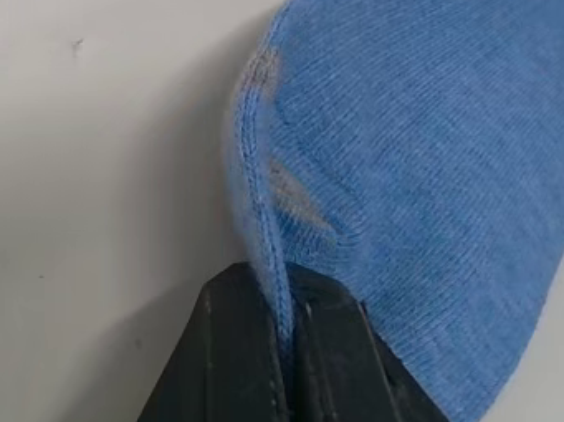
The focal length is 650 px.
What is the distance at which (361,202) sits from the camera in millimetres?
112

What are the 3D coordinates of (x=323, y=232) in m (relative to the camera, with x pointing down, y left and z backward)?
(0.003, -0.006, -0.103)

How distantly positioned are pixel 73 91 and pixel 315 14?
0.145ft

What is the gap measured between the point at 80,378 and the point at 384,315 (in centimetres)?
5.0

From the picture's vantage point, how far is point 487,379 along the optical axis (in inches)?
4.61

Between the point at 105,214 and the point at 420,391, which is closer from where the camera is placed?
the point at 420,391

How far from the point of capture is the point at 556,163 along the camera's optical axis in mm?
157

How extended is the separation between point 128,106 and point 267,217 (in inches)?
1.72

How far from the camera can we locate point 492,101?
146 mm

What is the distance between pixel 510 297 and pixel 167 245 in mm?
65

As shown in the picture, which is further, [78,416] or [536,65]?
[536,65]

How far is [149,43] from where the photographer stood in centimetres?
12.0

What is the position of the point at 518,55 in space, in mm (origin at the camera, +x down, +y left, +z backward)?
(-37, -56, -163)

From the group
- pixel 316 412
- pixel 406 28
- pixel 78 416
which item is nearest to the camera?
pixel 316 412

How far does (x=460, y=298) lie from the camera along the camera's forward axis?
11.8 cm

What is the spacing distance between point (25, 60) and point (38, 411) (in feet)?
0.189

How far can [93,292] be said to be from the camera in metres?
0.102

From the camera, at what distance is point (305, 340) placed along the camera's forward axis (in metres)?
0.073

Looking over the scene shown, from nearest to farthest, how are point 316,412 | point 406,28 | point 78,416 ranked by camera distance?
point 316,412, point 78,416, point 406,28

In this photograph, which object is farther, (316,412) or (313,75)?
(313,75)

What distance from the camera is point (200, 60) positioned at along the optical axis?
12.6 centimetres

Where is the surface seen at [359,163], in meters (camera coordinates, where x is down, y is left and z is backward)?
(-0.008, -0.013, -0.115)

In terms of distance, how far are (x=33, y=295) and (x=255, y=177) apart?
4.0 centimetres
